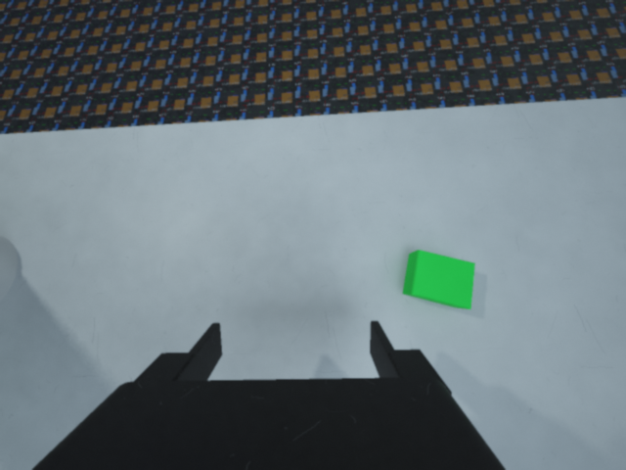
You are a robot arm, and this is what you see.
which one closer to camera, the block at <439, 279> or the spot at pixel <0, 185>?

the block at <439, 279>

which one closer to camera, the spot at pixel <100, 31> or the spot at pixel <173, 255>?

the spot at pixel <173, 255>

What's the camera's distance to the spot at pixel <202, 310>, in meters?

0.210 metres

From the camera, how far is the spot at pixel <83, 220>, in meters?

0.239 metres

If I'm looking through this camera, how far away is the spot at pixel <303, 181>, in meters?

0.238 metres

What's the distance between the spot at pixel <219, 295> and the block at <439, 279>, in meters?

0.197 metres

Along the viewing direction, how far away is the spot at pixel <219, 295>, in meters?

0.213 metres

